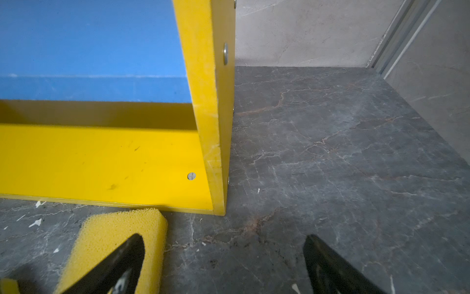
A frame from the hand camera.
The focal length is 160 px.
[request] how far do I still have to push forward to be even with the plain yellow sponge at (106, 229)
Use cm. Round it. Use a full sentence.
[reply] Projected onto the approach axis, the distance from the fingertips to the plain yellow sponge at (106, 229) comes to 4 cm.
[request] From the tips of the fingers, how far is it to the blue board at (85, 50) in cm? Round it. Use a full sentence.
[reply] Distance from the claw tips to the blue board is estimated at 12 cm.
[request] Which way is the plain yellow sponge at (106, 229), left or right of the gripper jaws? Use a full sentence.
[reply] To reach the plain yellow sponge at (106, 229), the hand has to go left.
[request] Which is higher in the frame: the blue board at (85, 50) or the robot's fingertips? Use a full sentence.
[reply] The blue board at (85, 50) is higher in the frame.
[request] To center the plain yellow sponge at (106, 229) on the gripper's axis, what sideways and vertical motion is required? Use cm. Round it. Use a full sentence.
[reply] Move the gripper 11 cm to the left and 4 cm down.
